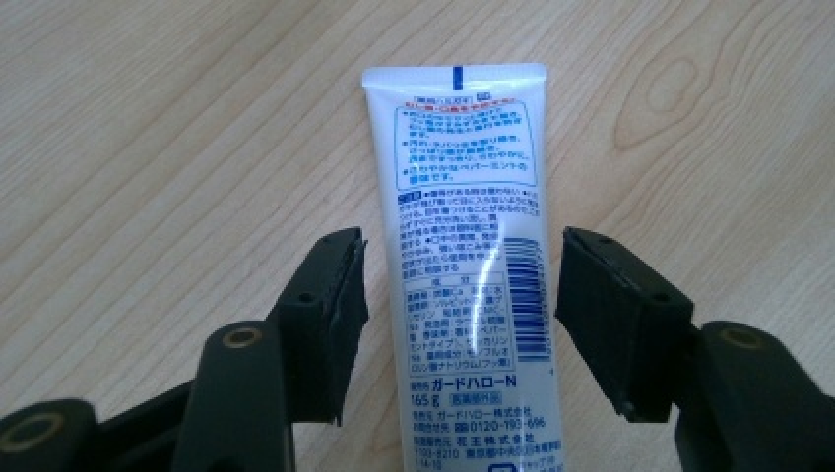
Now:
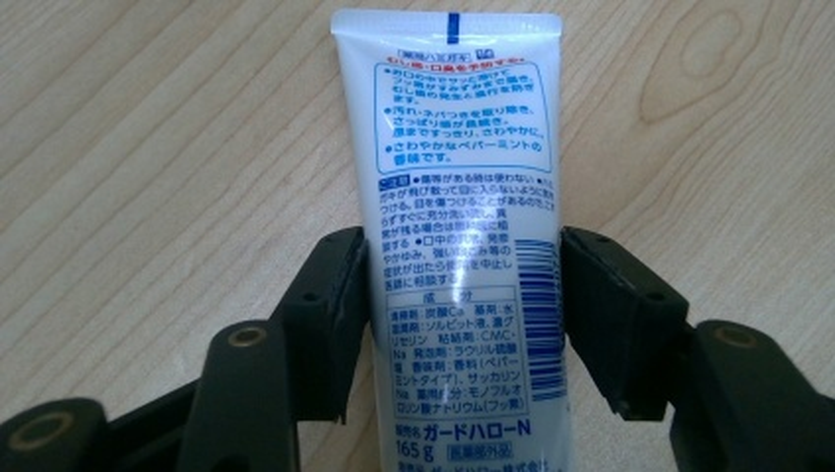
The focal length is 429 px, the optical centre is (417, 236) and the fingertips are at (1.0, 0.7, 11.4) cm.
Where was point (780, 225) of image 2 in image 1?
[740, 231]
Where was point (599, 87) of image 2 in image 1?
[580, 122]
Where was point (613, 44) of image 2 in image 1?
[590, 87]
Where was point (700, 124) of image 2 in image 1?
[666, 150]
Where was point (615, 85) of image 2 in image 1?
[593, 120]
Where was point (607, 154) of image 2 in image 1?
[588, 175]
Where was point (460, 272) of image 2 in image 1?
[460, 263]
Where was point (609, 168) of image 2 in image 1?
[590, 186]
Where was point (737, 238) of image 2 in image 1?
[703, 243]
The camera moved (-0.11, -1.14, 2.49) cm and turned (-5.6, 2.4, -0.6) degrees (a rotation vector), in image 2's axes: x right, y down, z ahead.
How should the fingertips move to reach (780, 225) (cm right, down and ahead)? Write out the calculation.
Same point in image 1: (740, 231)
Lens distortion: small
Without the rotation = (740, 231) rotated by (5.6, -2.4, 0.6) degrees = (715, 193)
Disparity in x = 715 - 780 = -65 px
Pixels from centre = 715 - 417 = 298 px
Depth = (focal length · move right - pixels from centre · move ahead) / disparity = (429 · (-0.11) - 298 · 2.49) / (-65) = (-47.19 - 742.02) / (-65) = -789.21 / (-65) = 12.1 cm
Right of the camera ≈ 10.4 cm
Down from the camera ≈ -0.3 cm
Offset = (right, down, depth) - fingertips = (10.4, -0.3, 12.1) - (1.0, 0.7, 11.4) = (9.4, -1.0, 0.7) cm
Would the fingertips close on that exact spot? no
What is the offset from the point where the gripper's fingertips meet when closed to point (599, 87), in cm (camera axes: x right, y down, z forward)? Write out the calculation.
Same point in image 1: (580, 122)
Lens distortion: small
Without the rotation = (580, 122) rotated by (5.6, -2.4, 0.6) degrees = (566, 80)
Disparity in x = 566 - 599 = -33 px
Pixels from centre = 566 - 417 = 149 px
Depth = (focal length · move right - pixels from centre · move ahead) / disparity = (429 · (-0.11) - 149 · 2.49) / (-33) = (-47.19 - 371.01) / (-33) = -418.2 / (-33) = 12.7 cm
Right of the camera = (x - centre x) · depth / focal length = (599 - 417) · 12.7 / 429 = 5.4 cm
Down from the camera = (y - centre y) · depth / focal length = (87 - 236) · 12.7 / 429 = -4.4 cm
Offset = (right, down, depth) - fingertips = (5.4, -4.4, 12.7) - (1.0, 0.7, 11.4) = (4.4, -5.1, 1.3) cm
Would the fingertips close on that exact spot? no
